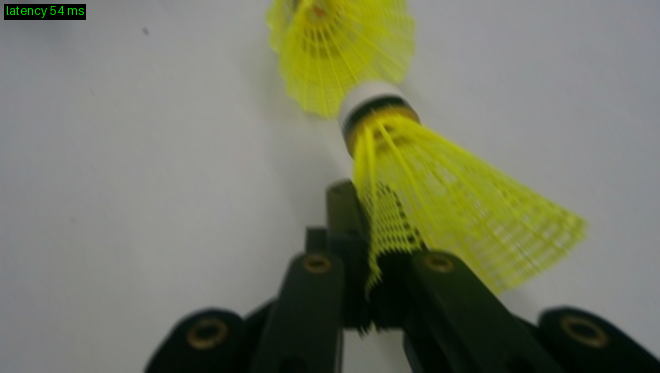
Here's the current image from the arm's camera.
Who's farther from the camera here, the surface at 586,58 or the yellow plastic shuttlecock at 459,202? surface at 586,58
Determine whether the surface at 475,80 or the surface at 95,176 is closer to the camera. surface at 95,176
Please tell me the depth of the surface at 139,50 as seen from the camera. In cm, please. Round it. 20
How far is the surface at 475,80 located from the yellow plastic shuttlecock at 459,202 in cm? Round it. 14
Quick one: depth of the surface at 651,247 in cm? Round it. 15
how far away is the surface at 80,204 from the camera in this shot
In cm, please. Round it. 15
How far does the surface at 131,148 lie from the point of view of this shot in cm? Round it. 16
